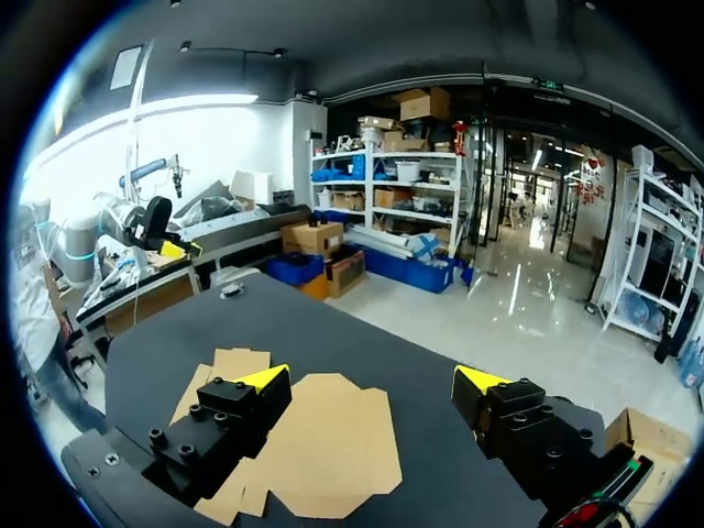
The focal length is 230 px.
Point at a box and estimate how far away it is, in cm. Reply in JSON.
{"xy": [323, 239], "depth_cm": 212.3}
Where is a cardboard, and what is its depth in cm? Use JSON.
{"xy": [328, 457], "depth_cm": 25.9}
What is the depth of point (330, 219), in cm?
297.3
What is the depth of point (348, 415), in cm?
33.0
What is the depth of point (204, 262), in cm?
166.5
